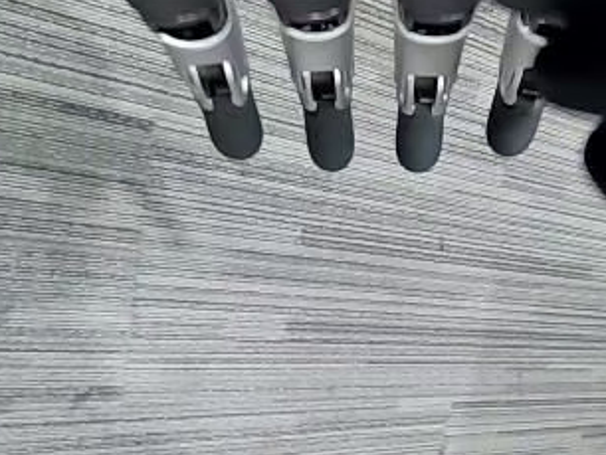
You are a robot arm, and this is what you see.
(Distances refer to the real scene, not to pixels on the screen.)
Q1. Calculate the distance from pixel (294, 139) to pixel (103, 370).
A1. 310 millimeters.

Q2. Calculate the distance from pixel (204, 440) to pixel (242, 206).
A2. 273 millimeters.

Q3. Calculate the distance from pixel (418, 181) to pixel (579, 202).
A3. 288 millimeters.

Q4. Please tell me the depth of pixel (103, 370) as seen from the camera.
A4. 669 millimeters.

